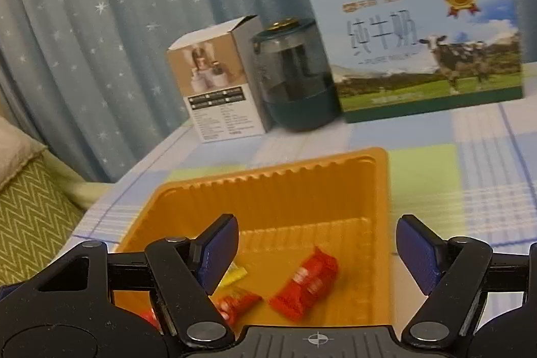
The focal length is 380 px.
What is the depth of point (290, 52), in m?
0.552
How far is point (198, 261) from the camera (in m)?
0.091
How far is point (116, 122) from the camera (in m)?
1.098
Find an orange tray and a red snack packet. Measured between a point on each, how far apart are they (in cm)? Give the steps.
Orange tray: pixel (331, 202), depth ≈ 37.5 cm
Red snack packet: pixel (311, 282), depth ≈ 29.2 cm
Offset in the image plane ≈ 5.5 cm
Depth offset = 37.5 − 29.2 = 8.3 cm
Total distance = √(offset in the image plane² + depth offset²) = √(5.5² + 8.3²) = 10.0 cm
